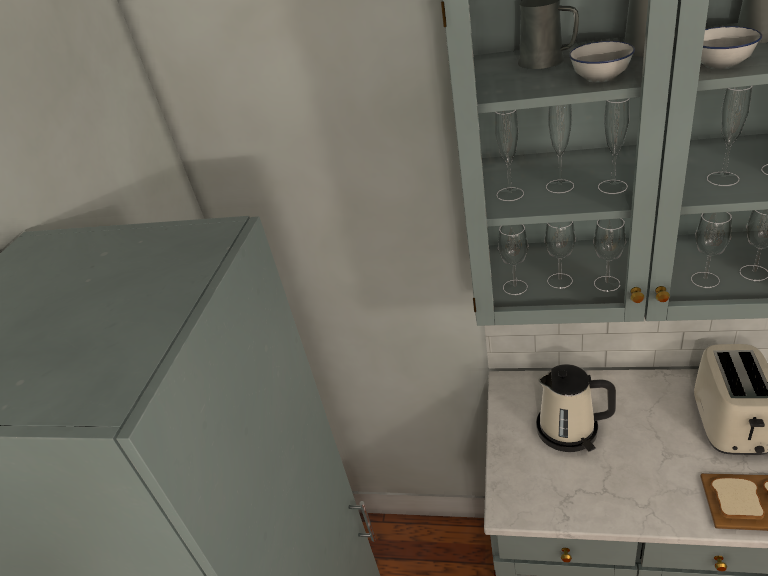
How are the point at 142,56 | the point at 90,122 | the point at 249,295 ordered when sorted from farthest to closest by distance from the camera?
the point at 142,56
the point at 90,122
the point at 249,295

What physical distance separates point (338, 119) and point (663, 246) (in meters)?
0.880

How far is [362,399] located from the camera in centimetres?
236.4

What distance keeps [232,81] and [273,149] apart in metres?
0.211

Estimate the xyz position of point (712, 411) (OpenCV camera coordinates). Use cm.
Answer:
(91.1, 34.3, 171.5)

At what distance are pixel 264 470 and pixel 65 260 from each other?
1.679 ft

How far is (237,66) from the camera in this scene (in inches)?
63.87

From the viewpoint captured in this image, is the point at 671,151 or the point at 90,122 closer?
the point at 671,151

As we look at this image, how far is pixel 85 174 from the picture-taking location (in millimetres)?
1424

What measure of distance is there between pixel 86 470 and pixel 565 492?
133.5cm

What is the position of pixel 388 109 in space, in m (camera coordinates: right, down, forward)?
(0.012, -0.471, 1.632)

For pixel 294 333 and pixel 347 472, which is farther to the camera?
pixel 347 472

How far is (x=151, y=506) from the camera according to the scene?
2.656ft

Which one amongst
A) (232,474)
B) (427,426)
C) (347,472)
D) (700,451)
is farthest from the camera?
(347,472)

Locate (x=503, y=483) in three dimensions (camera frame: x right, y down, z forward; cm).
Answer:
(34.4, 56.3, 177.9)

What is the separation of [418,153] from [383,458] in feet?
4.574

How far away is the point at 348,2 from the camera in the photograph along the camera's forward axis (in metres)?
1.481

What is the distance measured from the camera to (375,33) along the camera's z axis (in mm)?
1516

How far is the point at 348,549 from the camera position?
1550 millimetres

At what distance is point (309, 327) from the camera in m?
2.171

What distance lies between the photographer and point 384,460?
258.1 centimetres

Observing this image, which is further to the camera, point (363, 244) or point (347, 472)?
point (347, 472)

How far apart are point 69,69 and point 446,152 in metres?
0.932
